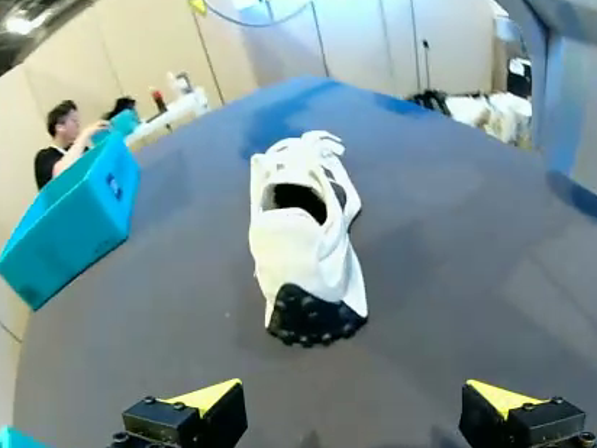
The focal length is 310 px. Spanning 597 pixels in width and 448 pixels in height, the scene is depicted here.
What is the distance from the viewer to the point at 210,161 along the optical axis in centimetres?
63.9

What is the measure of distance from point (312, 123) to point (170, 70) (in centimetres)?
190.0

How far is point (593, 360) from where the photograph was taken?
0.142 metres

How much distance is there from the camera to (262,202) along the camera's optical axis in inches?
10.36

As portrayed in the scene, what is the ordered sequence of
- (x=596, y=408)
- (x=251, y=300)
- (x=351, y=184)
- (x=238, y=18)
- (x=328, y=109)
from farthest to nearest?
1. (x=238, y=18)
2. (x=328, y=109)
3. (x=351, y=184)
4. (x=251, y=300)
5. (x=596, y=408)

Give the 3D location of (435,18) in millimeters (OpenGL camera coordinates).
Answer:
(1009, 1784, -1957)

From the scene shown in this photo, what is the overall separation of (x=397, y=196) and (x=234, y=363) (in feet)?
0.888

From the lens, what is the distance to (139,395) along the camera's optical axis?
0.250 meters

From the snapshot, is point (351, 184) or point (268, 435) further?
point (351, 184)

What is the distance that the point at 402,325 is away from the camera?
23.5 cm

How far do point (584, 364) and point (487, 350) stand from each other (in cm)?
9.3

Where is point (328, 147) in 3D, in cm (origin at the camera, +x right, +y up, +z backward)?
(3.2, 9.0, -34.9)

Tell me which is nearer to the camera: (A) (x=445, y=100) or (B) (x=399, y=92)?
(A) (x=445, y=100)

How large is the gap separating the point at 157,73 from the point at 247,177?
80.44 inches

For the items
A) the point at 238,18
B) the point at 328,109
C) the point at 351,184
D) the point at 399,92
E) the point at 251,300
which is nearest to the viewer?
the point at 251,300

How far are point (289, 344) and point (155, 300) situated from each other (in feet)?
0.656

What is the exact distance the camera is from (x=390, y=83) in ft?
7.500

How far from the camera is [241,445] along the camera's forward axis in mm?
191

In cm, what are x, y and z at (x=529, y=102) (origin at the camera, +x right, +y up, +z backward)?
(178.4, 109.5, -183.3)

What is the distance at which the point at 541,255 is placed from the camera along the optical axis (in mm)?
240

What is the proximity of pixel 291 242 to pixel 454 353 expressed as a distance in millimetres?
152

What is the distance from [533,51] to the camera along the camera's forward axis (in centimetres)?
51.8

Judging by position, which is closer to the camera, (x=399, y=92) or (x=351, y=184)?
(x=351, y=184)
